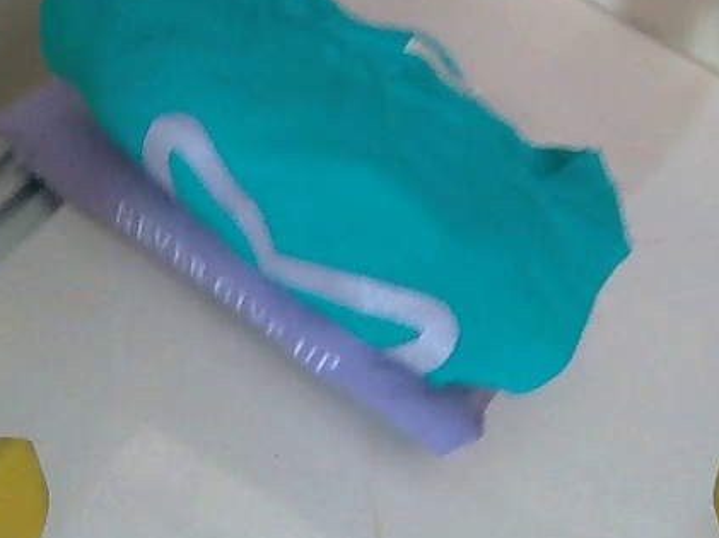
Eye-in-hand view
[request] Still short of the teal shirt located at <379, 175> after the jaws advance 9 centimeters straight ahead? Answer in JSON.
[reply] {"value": true}
